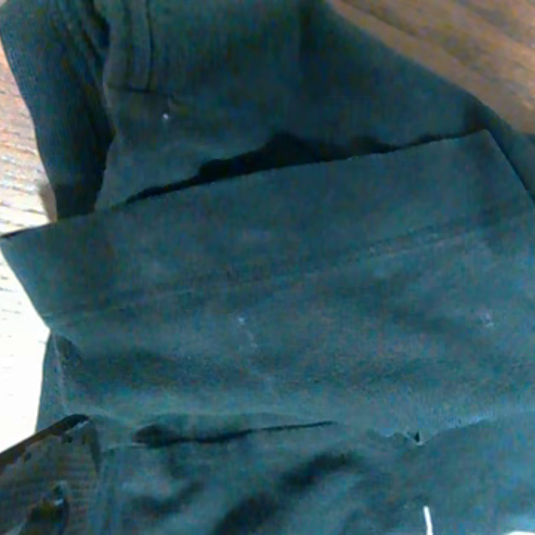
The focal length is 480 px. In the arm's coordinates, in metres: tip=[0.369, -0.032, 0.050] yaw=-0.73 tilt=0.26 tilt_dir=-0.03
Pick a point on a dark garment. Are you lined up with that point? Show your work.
Dark garment: at (347, 277)
Where the gripper would land: (285, 323)
Offset right in the image ≈ 0.019 m
Offset up in the image ≈ 0.015 m
Image right, in the arm's axes = (cos(yaw), sin(yaw)) = (cos(-0.73), sin(-0.73)) = (0.745, -0.667)
Image up, in the arm's axes = (-sin(yaw), cos(yaw)) = (0.667, 0.745)
Move = offset right · image right + offset up · image up = 0.019 · (0.745, -0.667) + 0.015 · (0.667, 0.745) = (0.024, -0.001) m
Target = tip + move = (0.369, -0.032) + (0.024, -0.001) = (0.393, -0.033) m
Distance to move = √(0.024² + (-0.001)²) = 0.024 m
Lined up (within 0.02 m)? 0.024 ≥ 0.02, so no
